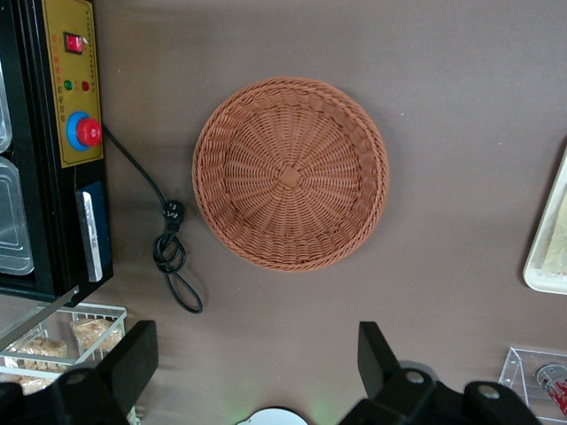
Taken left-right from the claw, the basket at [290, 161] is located 2.1 cm right.
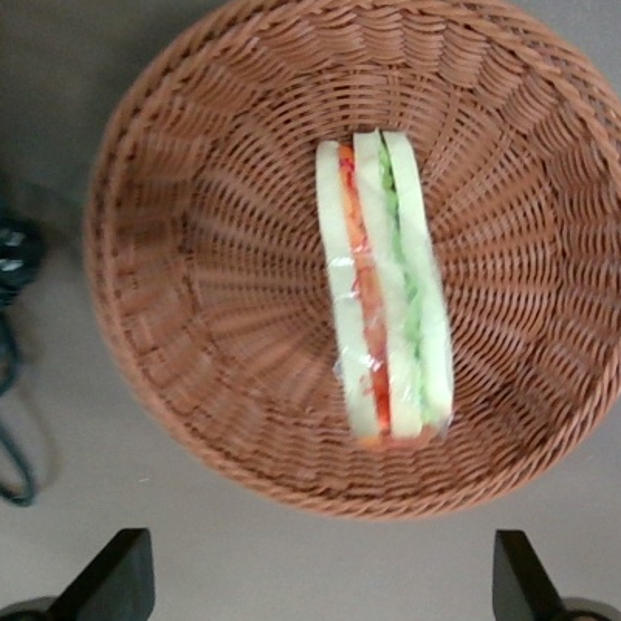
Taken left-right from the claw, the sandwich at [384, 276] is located 1.8 cm right.
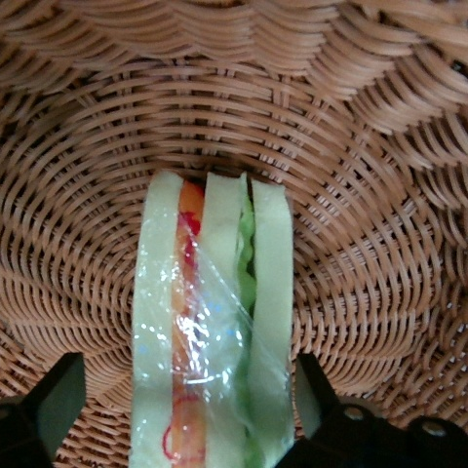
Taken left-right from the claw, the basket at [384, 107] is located 6.1 cm right.
